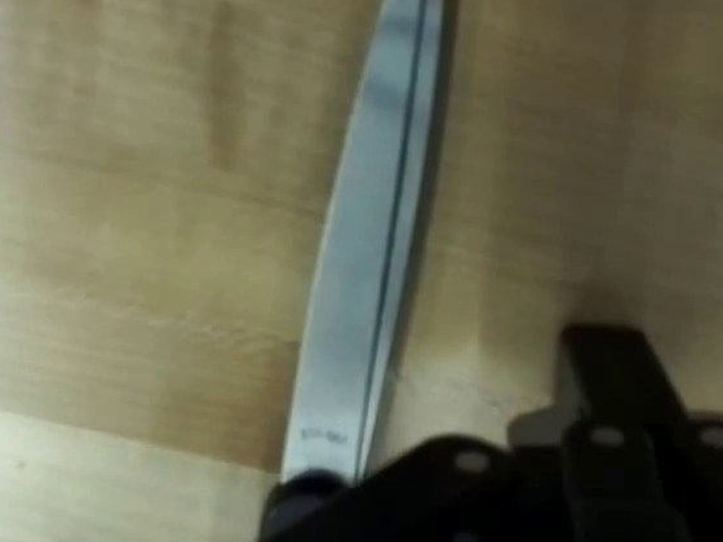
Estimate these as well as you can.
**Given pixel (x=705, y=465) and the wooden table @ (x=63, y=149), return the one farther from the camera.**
The wooden table @ (x=63, y=149)

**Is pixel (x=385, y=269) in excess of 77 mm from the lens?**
Yes

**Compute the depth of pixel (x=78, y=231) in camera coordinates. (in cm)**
About 16.4 cm

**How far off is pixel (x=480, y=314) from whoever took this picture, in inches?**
About 6.5 in

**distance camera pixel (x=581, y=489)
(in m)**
About 0.109 m

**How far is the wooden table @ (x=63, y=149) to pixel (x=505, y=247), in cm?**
About 7.5 cm

